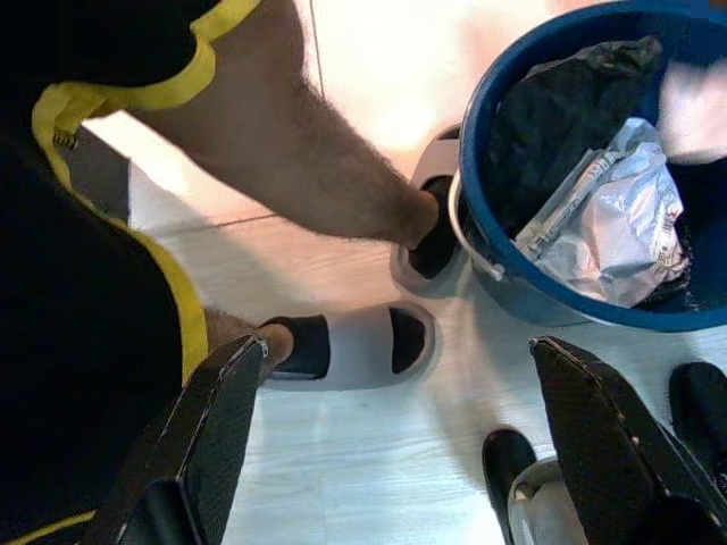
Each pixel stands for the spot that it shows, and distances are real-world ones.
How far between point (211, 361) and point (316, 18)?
32.61 inches

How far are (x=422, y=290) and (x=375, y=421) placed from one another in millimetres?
191

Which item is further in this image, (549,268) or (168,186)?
(168,186)

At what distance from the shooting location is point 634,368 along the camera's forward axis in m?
0.582

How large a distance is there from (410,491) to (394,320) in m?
0.224

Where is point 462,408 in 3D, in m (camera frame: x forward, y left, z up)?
(0.610, -0.128, -0.182)

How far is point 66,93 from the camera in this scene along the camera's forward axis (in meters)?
0.210

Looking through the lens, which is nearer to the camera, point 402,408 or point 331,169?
point 331,169

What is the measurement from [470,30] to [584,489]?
0.771m

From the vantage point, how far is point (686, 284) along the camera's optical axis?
45.4cm

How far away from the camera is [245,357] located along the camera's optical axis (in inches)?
3.86

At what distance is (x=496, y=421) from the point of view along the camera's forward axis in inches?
23.60

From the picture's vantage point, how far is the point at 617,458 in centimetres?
7.5

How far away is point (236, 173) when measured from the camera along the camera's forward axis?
311mm

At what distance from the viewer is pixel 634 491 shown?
0.071 meters

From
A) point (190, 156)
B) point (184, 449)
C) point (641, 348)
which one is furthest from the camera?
point (641, 348)

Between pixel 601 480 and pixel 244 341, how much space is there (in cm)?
7.5

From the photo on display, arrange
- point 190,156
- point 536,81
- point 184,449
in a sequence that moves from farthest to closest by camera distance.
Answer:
point 536,81
point 190,156
point 184,449

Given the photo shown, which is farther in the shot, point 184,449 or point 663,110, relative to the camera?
point 663,110

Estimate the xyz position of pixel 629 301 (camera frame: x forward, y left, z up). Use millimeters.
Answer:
(438, -251, -29)

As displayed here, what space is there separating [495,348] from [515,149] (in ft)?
0.890

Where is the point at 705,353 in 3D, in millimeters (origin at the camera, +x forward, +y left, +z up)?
(578, -429, -105)

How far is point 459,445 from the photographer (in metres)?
0.603
